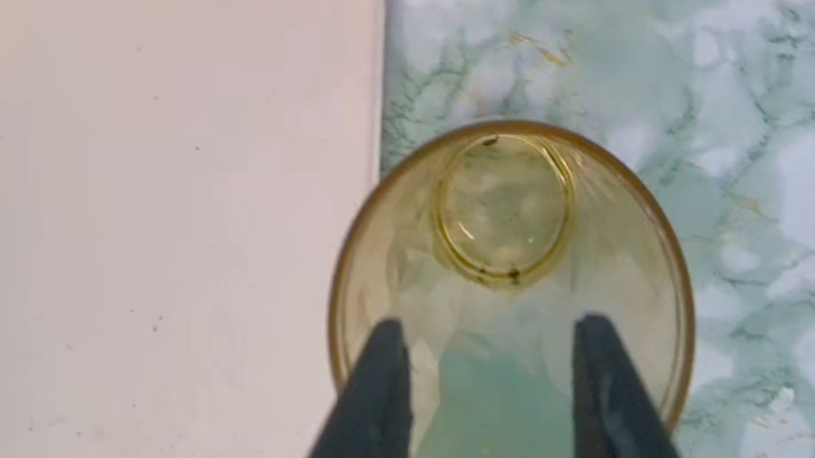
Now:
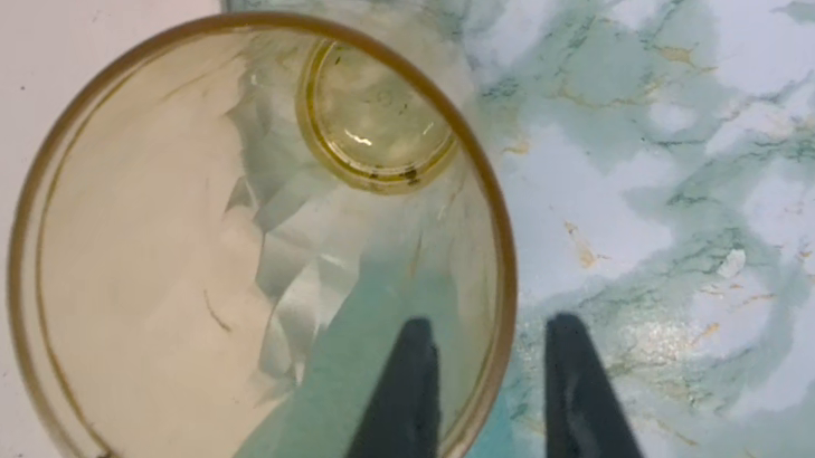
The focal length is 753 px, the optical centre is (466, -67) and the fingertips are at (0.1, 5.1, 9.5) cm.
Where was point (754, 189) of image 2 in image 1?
[805, 334]
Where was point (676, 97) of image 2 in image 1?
[745, 241]
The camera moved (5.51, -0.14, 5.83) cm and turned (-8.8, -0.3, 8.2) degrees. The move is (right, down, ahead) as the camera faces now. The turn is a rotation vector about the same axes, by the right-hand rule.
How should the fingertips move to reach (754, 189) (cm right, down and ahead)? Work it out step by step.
In image 1: (805, 334)
Lens distortion: small
With the camera's turn undone = (805, 334) rotated by (8.8, 0.3, -8.2) degrees = (832, 149)
Parallax in x = 832 - 754 = 78 px
Pixels from centre = 832 - 466 = 366 px
Depth = (focal length * move right - pixels from centre * move ahead) / parallax = (753 * 5.51 - 366 * 5.83) / 78 = (4149.03 - 2133.78) / 78 = 2015.25 / 78 = 25.8 cm
Right of the camera: about 9.8 cm
Down from the camera: about 8.2 cm
From the fingertips = (right, down, depth) - fingertips = (9.8, 8.2, 25.8) - (0.1, 5.1, 9.5) = (9.7, 3.1, 16.3) cm
Would closing now pinch that exact spot? no
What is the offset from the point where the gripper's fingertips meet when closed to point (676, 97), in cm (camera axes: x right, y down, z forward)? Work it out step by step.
In image 1: (745, 241)
Lens distortion: small
With the camera's turn undone = (745, 241) rotated by (8.8, 0.3, -8.2) degrees = (768, 73)
Parallax in x = 768 - 676 = 92 px
Pixels from centre = 768 - 466 = 302 px
Depth = (focal length * move right - pixels from centre * move ahead) / parallax = (753 * 5.51 - 302 * 5.83) / 92 = (4149.03 - 1760.66) / 92 = 2388.37 / 92 = 26.0 cm
Right of the camera: about 7.2 cm
Down from the camera: about 5.3 cm
From the fingertips = (right, down, depth) - fingertips = (7.2, 5.3, 26.0) - (0.1, 5.1, 9.5) = (7.1, 0.2, 16.5) cm
Would closing now pinch that exact spot? no
